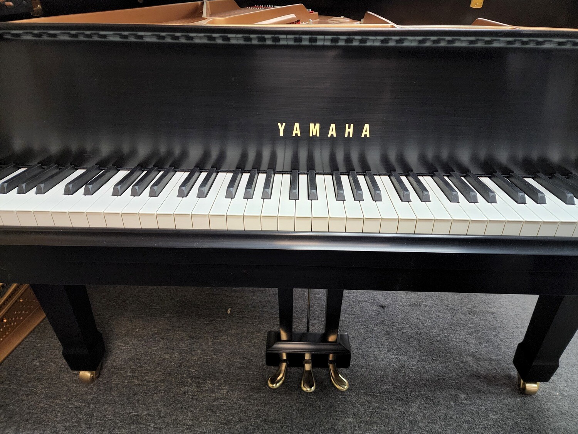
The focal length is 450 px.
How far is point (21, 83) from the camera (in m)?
0.685
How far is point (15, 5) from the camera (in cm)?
74.0
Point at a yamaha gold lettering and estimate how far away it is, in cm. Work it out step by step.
Position in the image: (325, 130)
Edge pixels: (279, 129), (368, 131)
Size in the image = √((368 - 279)² + (131 - 129)²) = 89 px
True size ≈ 14.0 cm
Depth = focal length · true size / size in the image = 450 · 14.0 / 89 = 70.8 cm
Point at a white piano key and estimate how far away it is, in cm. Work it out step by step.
Position in the image: (39, 203)
Edge pixels: (20, 224), (74, 174)
Size in the image = √((74 - 20)² + (224 - 174)²) = 74 px
True size ≈ 10.5 cm
Depth = focal length · true size / size in the image = 450 · 10.5 / 74 = 63.9 cm
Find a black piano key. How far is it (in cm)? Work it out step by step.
Position in the image: (554, 188)
Edge pixels: (535, 174), (573, 202)
Size in the image = √((573 - 535)² + (202 - 174)²) = 47 px
True size ≈ 7.2 cm
Depth = focal length · true size / size in the image = 450 · 7.2 / 47 = 68.9 cm
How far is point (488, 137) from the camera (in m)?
0.695
